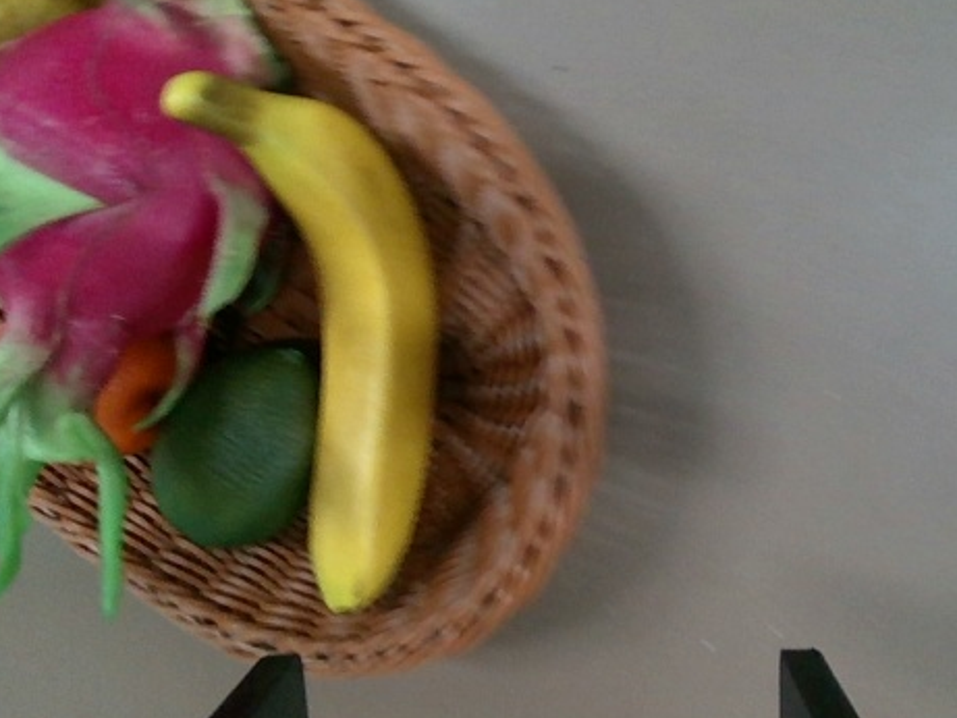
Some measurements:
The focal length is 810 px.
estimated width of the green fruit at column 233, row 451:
5.9 centimetres
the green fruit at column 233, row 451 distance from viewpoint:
29.4 centimetres
